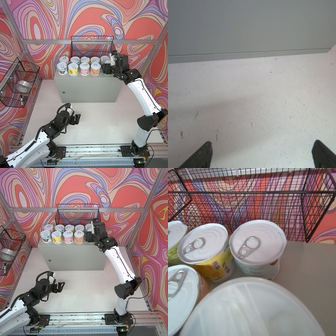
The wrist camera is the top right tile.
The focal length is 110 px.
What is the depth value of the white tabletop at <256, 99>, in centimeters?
25.5 cm, roughly.
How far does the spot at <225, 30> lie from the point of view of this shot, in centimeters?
Somewhere near 21.0 cm.
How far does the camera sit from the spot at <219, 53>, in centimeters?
Roughly 25.7 cm from the viewpoint.
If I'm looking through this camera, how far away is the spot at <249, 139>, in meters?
Estimated at 0.217 m.
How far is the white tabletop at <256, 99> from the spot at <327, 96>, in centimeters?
About 21.8 cm apart.
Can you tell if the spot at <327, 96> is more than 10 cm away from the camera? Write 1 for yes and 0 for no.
1
